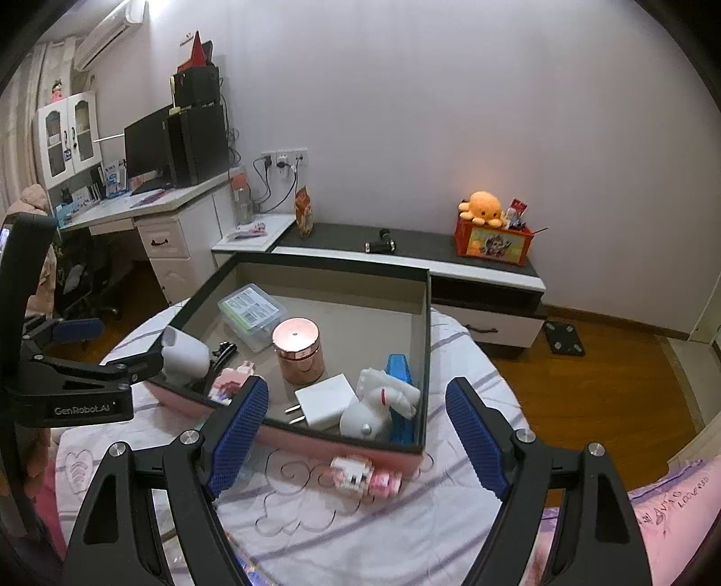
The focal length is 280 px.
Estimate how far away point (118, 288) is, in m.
1.664
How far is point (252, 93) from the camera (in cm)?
97.5
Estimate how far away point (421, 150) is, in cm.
106.3
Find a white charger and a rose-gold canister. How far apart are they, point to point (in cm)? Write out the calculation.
White charger: at (324, 401), depth ≈ 23.1 cm
Rose-gold canister: at (296, 336), depth ≈ 25.1 cm
Offset in the image plane ≈ 6.1 cm
Depth offset = 25.1 − 23.1 = 2.0 cm
Distance = √(offset in the image plane² + depth offset²) = √(6.1² + 2.0²) = 6.4 cm
